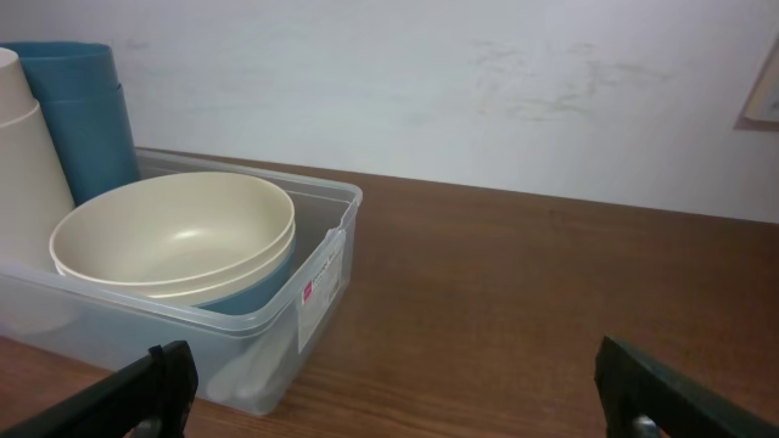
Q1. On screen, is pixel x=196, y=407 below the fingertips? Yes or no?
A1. Yes.

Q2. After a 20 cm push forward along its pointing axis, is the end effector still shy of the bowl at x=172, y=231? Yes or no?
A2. Yes.

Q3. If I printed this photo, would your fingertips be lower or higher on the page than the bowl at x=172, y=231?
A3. The fingertips are lower in the photo.

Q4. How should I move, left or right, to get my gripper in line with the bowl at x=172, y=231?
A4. I'd say left.

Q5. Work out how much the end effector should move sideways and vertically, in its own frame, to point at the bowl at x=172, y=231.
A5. The gripper should go 20.6 cm to the left and 9.7 cm down.

